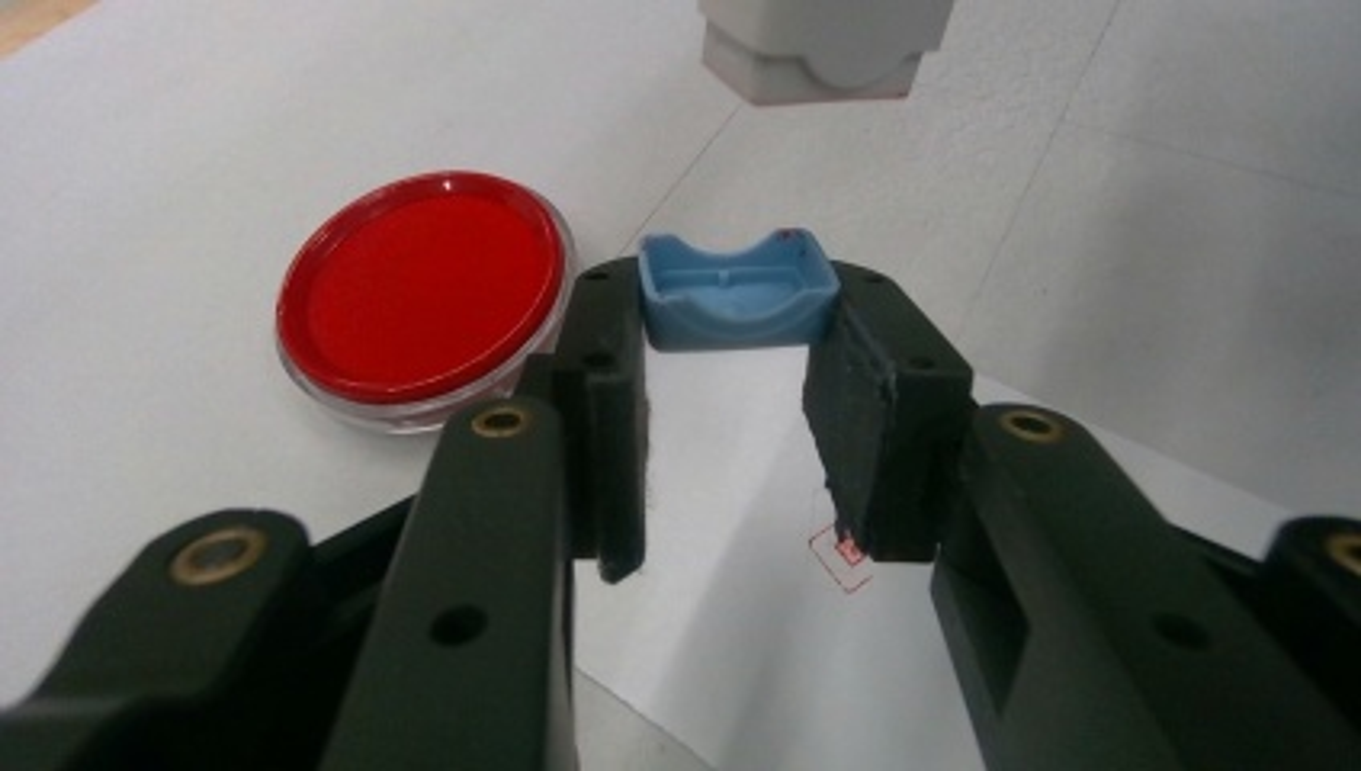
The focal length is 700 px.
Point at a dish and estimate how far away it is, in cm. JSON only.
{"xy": [428, 297], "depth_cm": 18.1}
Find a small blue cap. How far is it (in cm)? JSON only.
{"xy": [733, 290], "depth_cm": 9.4}
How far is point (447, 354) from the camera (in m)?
0.170
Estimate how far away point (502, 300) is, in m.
0.178
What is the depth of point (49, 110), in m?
0.266
